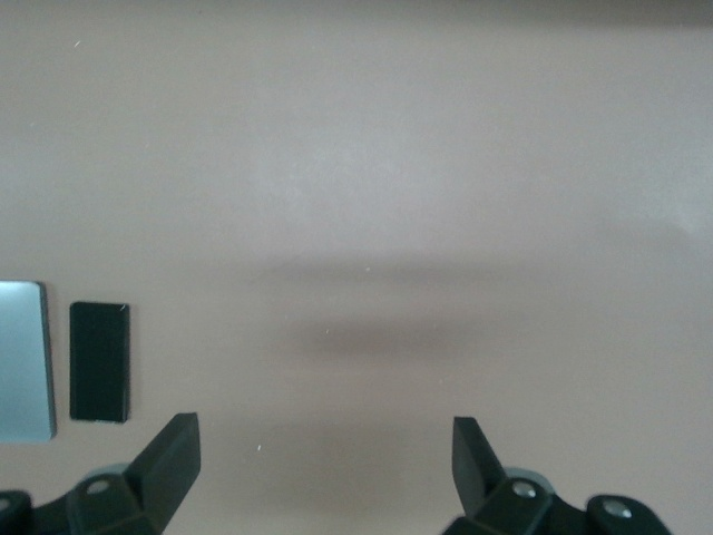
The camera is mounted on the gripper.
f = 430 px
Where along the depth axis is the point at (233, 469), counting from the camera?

About 0.575 m.

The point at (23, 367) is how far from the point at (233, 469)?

About 0.298 m.

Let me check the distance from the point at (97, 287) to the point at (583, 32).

About 0.675 m.

